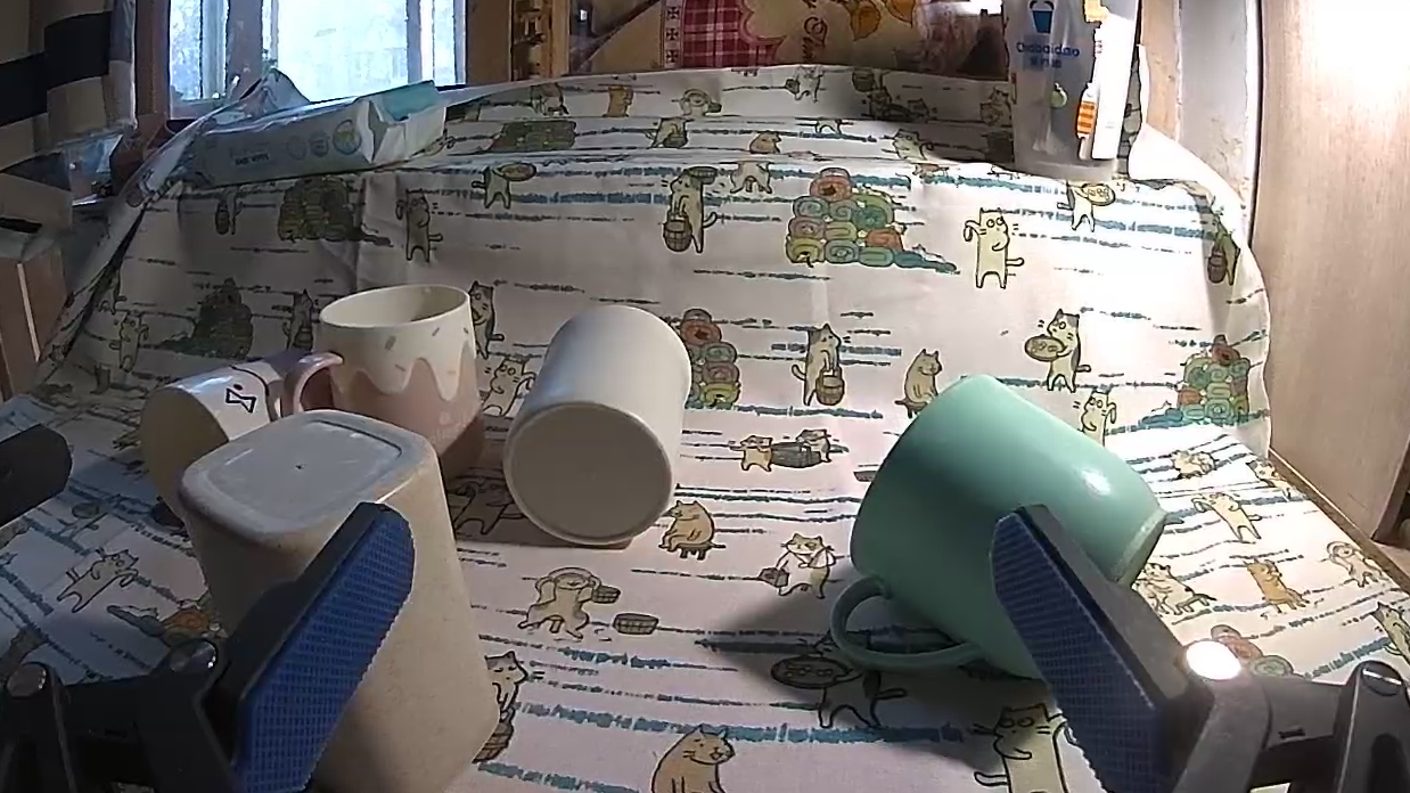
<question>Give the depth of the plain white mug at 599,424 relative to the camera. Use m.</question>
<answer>Approximately 0.277 m.</answer>
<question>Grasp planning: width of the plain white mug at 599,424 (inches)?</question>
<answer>I'd say 2.7 in.</answer>
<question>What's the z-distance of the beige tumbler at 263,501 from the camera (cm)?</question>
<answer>The beige tumbler at 263,501 sits about 13.8 cm away.</answer>
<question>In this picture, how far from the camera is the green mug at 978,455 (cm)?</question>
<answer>The green mug at 978,455 sits about 21.1 cm away.</answer>
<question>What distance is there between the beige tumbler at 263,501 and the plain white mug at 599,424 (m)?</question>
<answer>Just about 0.153 m.</answer>
